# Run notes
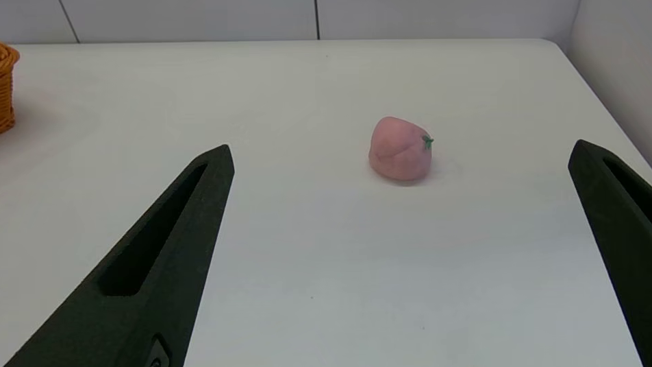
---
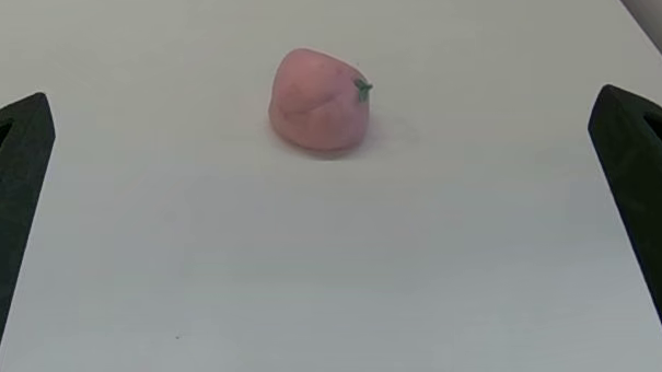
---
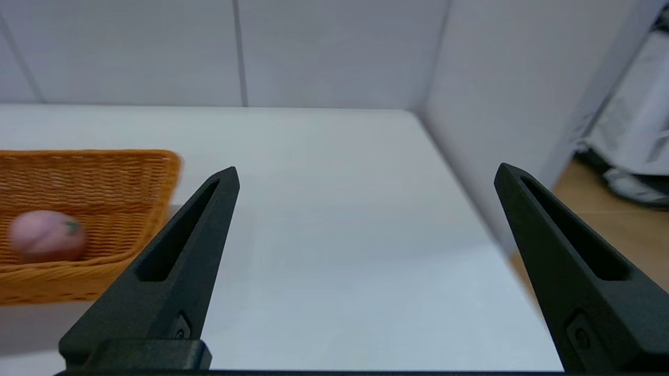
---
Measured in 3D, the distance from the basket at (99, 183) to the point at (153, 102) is 0.31 meters.
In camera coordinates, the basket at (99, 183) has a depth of 0.39 meters.
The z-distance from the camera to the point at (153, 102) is 0.64 meters.
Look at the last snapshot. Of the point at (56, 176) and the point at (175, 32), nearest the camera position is the point at (56, 176).
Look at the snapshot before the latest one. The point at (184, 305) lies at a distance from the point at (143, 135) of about 0.13 meters.
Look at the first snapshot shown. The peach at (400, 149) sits 0.37 meters from the camera.
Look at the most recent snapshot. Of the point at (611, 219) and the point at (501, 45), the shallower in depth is the point at (501, 45).
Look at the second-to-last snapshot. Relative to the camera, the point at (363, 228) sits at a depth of 0.36 meters.
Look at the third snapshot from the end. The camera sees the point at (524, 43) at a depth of 0.61 meters.
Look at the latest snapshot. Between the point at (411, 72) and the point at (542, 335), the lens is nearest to the point at (542, 335).
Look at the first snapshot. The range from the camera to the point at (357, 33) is 0.64 meters.
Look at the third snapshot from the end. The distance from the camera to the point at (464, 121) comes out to 0.46 meters.
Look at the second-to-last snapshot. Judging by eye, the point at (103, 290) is 0.32 meters from the camera.
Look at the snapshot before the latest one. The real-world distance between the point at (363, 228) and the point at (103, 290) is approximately 0.13 meters.
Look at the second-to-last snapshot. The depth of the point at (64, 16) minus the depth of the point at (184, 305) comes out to 0.19 meters.
